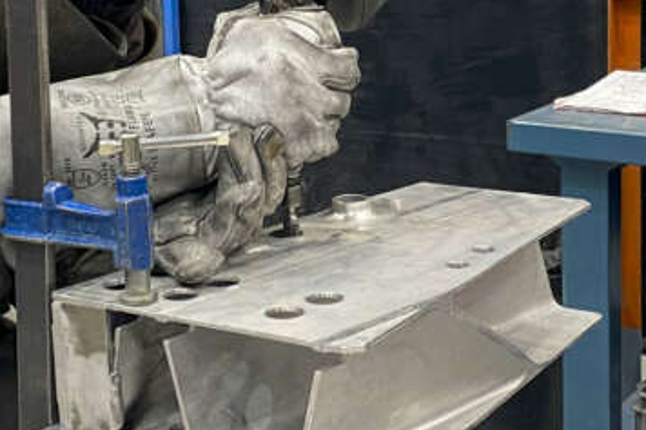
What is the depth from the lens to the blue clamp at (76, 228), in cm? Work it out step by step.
Opposite edges: (0, 229), (151, 222)
True size across the line of sight ≈ 10.7 cm
Size in the image = √((151 − 0)² + (229 − 222)²) = 151 px
Focal length ≈ 1220 px
Distance = focal length × true size ÷ size in the image = 1220 × 10.7 ÷ 151 = 86.5 cm
